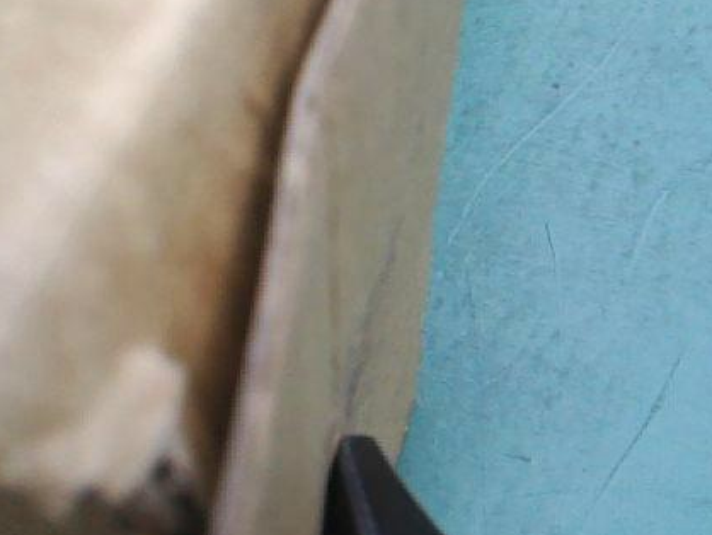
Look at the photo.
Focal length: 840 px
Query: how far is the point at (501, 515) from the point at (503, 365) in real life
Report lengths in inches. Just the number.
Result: 1.6
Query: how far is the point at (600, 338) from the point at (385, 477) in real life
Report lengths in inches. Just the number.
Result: 5.9
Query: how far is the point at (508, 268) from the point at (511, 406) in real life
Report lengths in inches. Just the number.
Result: 1.6
